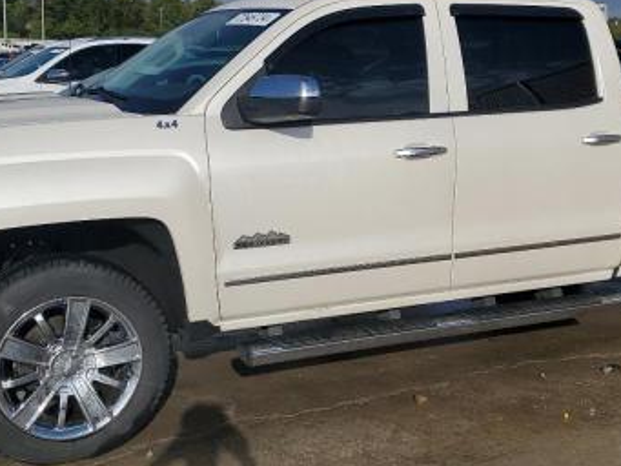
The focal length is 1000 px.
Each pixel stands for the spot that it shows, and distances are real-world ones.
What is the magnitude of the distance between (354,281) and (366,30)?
1184 millimetres

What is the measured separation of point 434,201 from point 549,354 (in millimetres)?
1594

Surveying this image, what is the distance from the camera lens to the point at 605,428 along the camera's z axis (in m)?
4.69

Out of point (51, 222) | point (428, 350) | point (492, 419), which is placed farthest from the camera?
point (428, 350)

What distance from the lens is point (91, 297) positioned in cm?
414

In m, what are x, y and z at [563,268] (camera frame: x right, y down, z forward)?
(1.33, 0.19, 5.22)

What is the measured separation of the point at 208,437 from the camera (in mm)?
4573

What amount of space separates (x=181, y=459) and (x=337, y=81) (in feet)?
6.03

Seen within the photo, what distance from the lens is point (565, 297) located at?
5.41m

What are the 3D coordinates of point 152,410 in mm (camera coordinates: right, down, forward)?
(-692, 777, 4378)

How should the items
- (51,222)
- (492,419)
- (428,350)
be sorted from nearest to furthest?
(51,222) → (492,419) → (428,350)

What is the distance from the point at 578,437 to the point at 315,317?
4.36 feet

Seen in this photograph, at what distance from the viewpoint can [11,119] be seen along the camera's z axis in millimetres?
4250

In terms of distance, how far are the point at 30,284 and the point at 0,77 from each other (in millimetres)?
11142

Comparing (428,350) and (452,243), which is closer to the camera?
(452,243)

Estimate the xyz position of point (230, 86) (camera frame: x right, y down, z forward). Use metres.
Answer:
(-0.35, -0.64, 4.34)

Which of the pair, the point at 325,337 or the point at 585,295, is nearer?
the point at 325,337

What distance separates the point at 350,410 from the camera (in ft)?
16.2

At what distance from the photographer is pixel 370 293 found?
4687 millimetres

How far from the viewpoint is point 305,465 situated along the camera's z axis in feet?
14.1

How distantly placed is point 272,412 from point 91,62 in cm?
975

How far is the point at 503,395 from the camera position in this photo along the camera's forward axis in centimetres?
512

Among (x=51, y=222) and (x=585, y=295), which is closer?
(x=51, y=222)
